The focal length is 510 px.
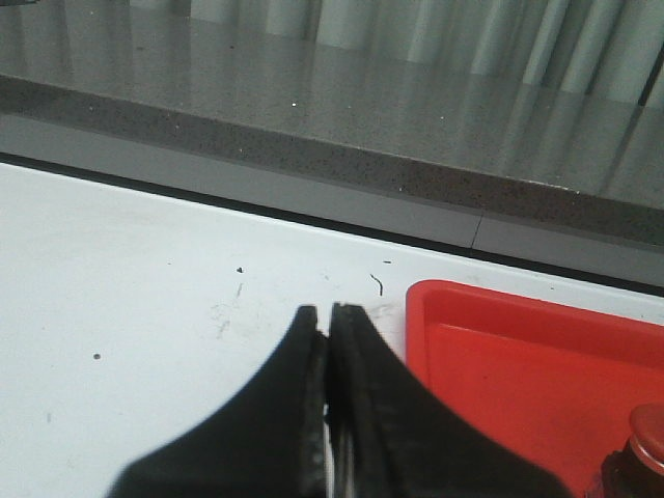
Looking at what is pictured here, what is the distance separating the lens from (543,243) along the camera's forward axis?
1.766ft

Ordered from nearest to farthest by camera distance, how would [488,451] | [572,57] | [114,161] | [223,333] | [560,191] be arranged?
[488,451], [223,333], [560,191], [114,161], [572,57]

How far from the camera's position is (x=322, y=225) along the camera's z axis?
1.843ft

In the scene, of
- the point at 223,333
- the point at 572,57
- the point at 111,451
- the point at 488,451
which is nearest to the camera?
the point at 488,451

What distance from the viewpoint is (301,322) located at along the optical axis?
11.2 cm

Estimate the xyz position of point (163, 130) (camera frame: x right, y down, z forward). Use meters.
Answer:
(-0.176, -0.100, 0.531)

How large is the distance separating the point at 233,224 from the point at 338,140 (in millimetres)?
139

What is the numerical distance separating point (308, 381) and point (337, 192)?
459 mm

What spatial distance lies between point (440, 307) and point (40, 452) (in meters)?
0.292

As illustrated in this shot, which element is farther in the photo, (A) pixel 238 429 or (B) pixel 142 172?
(B) pixel 142 172

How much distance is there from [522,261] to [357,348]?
0.499 m

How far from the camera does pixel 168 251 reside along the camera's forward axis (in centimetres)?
46.2

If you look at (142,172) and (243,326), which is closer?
(243,326)

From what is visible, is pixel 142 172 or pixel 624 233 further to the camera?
pixel 142 172

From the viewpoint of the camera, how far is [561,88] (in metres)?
1.103

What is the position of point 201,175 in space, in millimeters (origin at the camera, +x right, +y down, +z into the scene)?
(-143, -55, 555)

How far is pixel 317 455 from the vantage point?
0.070 m

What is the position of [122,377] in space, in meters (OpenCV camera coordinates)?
(-0.133, 0.095, 0.324)

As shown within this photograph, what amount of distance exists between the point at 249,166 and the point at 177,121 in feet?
0.277

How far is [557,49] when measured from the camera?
1078 millimetres

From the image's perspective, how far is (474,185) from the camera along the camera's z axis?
0.513 meters

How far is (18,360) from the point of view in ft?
1.055

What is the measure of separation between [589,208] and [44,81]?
0.567 m
